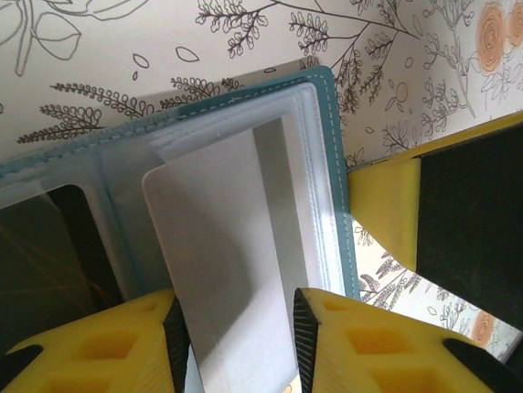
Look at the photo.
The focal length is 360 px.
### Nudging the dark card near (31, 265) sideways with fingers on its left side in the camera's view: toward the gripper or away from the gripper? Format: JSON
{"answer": "toward the gripper"}

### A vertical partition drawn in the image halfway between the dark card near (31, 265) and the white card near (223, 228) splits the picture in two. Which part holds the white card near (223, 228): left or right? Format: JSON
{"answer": "right"}

